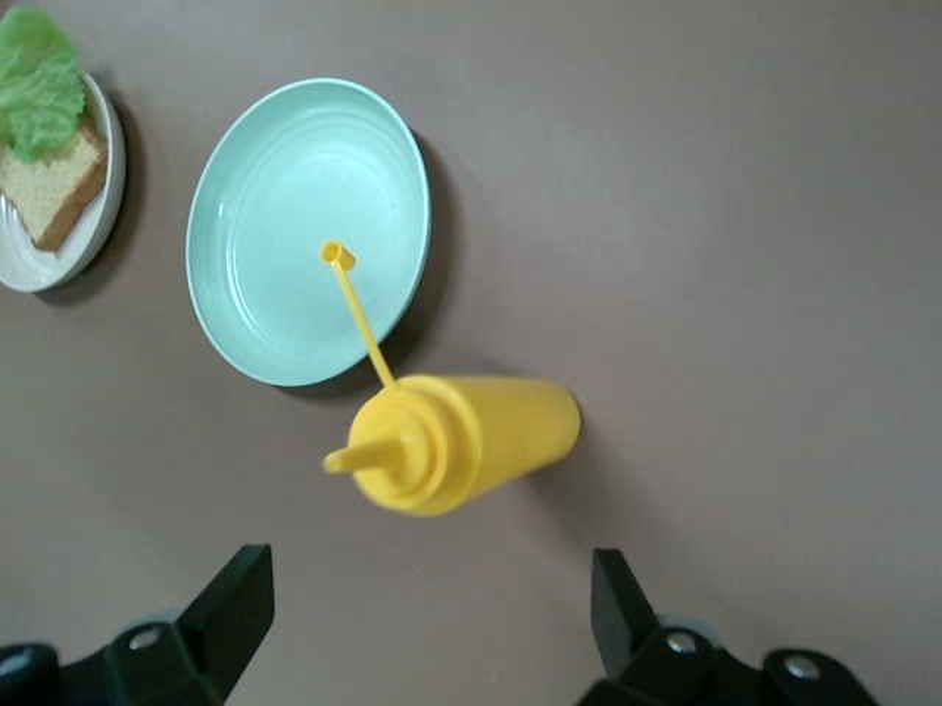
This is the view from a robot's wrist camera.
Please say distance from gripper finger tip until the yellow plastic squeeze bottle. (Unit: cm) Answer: 4.0 cm
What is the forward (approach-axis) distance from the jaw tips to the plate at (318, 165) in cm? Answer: 24.3 cm
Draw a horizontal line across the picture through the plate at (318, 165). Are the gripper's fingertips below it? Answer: yes
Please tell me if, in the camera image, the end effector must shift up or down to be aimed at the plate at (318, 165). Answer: up
